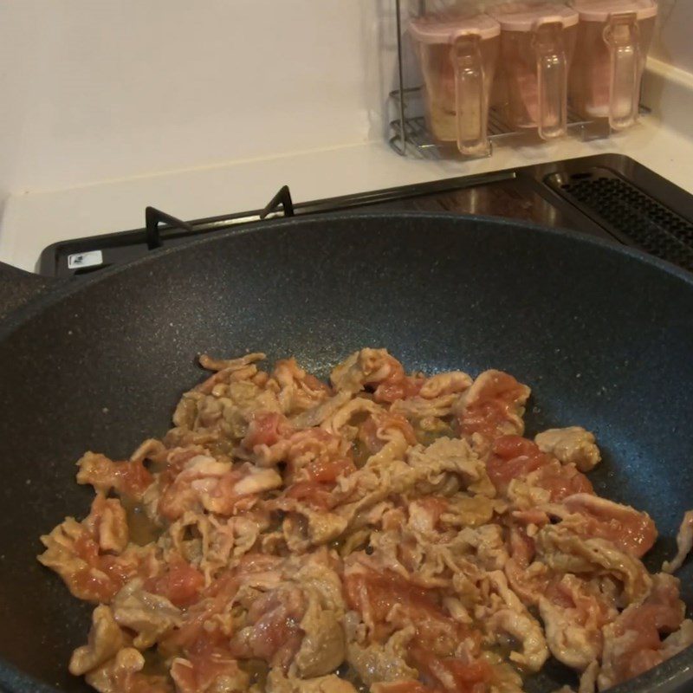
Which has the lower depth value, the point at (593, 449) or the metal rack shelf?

Looks like the point at (593, 449).

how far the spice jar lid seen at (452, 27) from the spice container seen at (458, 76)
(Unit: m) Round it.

It's about 0.04 metres.

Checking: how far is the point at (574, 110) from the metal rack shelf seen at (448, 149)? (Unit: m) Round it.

Around 0.13 metres.

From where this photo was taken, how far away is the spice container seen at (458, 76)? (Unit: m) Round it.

Roughly 0.99 metres.

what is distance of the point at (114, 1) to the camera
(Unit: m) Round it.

Roughly 0.97 metres from the viewpoint.

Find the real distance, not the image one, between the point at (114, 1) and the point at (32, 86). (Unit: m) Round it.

Around 0.10 metres.

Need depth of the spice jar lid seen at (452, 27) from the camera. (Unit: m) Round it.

Somewhere near 0.98 metres.

